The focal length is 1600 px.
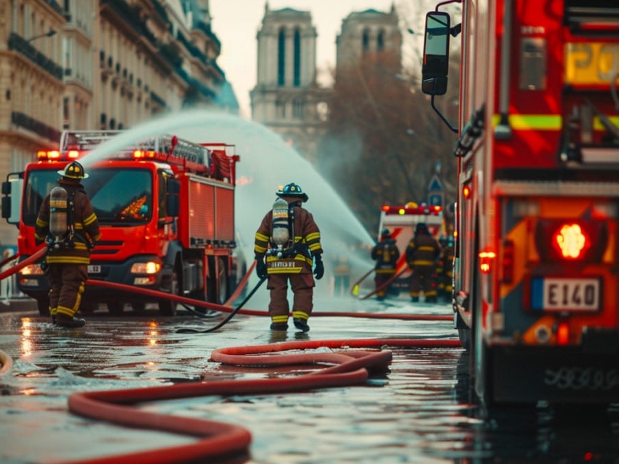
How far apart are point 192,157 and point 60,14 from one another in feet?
137

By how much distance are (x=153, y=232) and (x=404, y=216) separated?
17.8 metres

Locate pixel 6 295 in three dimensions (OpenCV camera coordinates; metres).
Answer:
(-5.20, 1.10, 27.58)

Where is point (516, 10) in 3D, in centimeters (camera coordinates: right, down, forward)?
(103, -110, 797)

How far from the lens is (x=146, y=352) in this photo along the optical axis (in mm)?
13711

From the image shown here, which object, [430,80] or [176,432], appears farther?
[430,80]

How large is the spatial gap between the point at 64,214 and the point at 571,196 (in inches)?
405

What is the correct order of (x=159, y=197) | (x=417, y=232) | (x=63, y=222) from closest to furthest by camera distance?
(x=63, y=222) → (x=159, y=197) → (x=417, y=232)

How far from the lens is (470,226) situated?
9385mm

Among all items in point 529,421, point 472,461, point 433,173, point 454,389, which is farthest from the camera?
point 433,173

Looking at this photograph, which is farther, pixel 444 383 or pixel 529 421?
pixel 444 383

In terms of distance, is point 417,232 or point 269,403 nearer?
point 269,403

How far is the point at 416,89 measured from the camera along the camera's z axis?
210ft

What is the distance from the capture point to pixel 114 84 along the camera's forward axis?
257ft

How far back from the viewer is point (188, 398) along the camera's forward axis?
935 cm

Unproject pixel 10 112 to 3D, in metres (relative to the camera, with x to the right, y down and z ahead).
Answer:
(-10.51, -4.21, 56.54)

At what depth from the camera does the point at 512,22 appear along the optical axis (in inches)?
313

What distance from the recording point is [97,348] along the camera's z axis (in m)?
14.1

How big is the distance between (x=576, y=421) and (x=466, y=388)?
1.83 metres

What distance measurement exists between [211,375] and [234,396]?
5.43ft

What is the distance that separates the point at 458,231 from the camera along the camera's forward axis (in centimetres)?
1182

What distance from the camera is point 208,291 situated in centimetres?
2476

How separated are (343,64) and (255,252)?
61190mm
